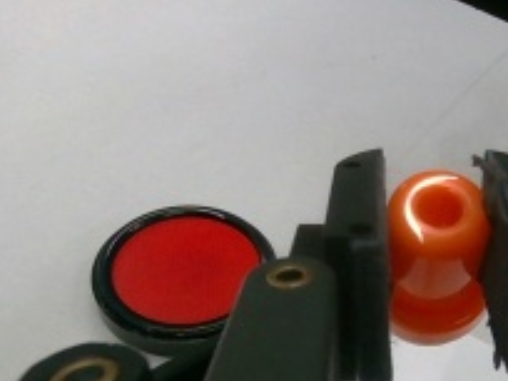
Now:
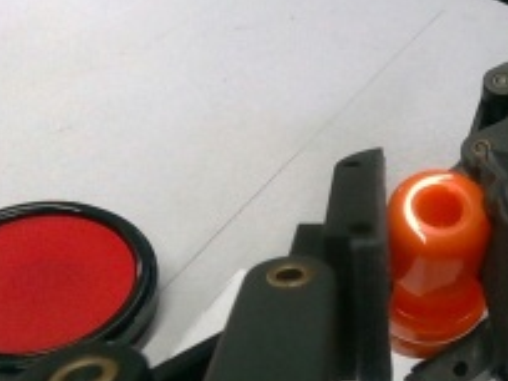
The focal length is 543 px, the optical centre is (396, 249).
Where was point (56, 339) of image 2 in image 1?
[204, 315]
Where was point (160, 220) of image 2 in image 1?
[275, 225]
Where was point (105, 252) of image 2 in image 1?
[237, 249]
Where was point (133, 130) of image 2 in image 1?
[248, 151]
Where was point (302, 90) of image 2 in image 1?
[386, 121]
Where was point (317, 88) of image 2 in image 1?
[398, 119]
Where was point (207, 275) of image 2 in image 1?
hidden
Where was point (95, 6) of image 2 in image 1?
[212, 44]
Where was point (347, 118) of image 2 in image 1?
[424, 146]
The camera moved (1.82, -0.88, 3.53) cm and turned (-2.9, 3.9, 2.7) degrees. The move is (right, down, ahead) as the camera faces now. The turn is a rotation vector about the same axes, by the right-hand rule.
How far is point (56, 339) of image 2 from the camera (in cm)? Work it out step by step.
In image 1: (204, 315)
Lens distortion: small
With the camera's turn undone = (204, 315) rotated by (2.9, -3.9, -2.7) degrees = (165, 299)
Disparity in x = 165 - 56 = 109 px
Pixels from centre = 165 - 396 = -231 px
Depth = (focal length · move right - pixels from centre · move ahead) / disparity = (543 · 1.82 - (-231) · 3.53) / 109 = (988.26 - (-815.43)) / 109 = 1803.69 / 109 = 16.5 cm
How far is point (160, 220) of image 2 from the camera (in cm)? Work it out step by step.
In image 1: (275, 225)
Lens distortion: small
With the camera's turn undone = (275, 225) rotated by (2.9, -3.9, -2.7) degrees = (233, 203)
Disparity in x = 233 - 160 = 73 px
Pixels from centre = 233 - 396 = -163 px
Depth = (focal length · move right - pixels from centre · move ahead) / disparity = (543 · 1.82 - (-163) · 3.53) / 73 = (988.26 - (-575.39)) / 73 = 1563.65 / 73 = 21.4 cm
